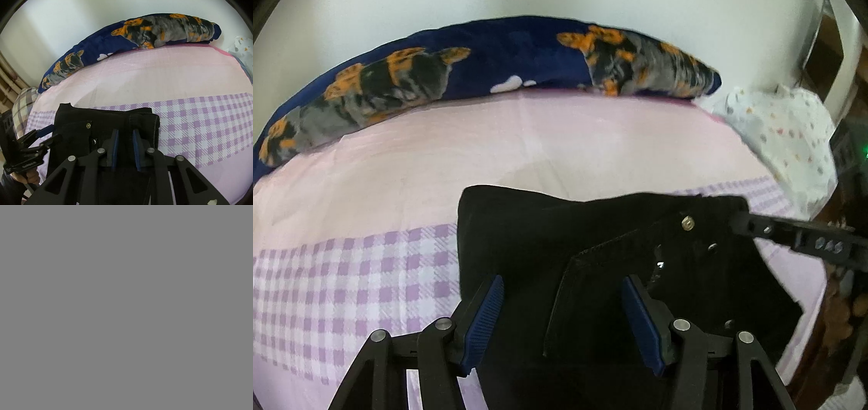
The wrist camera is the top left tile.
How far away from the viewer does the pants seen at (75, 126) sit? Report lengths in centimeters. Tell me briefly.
I'd say 16.4 cm.

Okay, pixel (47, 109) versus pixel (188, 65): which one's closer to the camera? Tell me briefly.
Pixel (188, 65) is the nearer one.

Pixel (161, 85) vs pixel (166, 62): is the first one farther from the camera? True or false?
false

